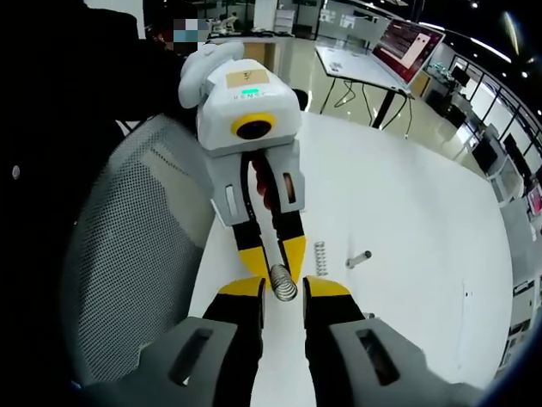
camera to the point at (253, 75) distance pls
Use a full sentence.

The point at (253, 75) sits 0.089 metres from the camera.

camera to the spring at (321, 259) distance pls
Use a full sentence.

The spring at (321, 259) sits 0.259 metres from the camera.

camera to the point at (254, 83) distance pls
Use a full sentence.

The point at (254, 83) sits 0.087 metres from the camera.

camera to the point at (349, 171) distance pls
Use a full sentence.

The point at (349, 171) sits 0.353 metres from the camera.

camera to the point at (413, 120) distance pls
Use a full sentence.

The point at (413, 120) sits 1.902 metres from the camera.

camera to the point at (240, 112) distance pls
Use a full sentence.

The point at (240, 112) sits 0.089 metres from the camera.

